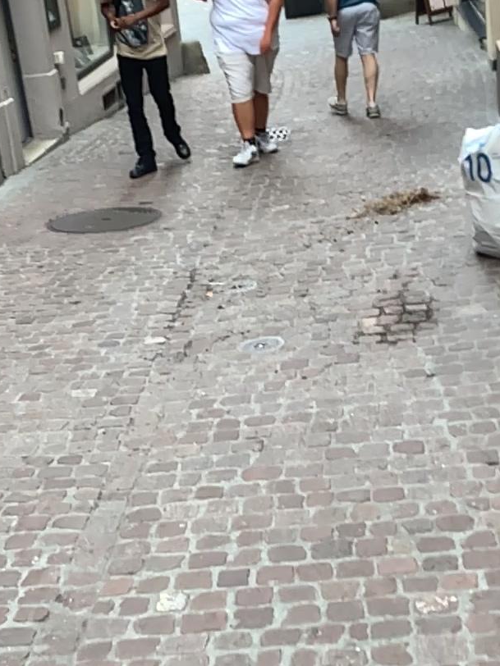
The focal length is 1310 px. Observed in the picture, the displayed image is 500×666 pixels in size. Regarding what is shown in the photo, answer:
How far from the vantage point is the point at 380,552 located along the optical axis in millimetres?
3370

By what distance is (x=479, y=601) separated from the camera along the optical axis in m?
3.07

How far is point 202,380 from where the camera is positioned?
4815 mm

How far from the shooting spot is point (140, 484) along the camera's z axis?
3.98 m
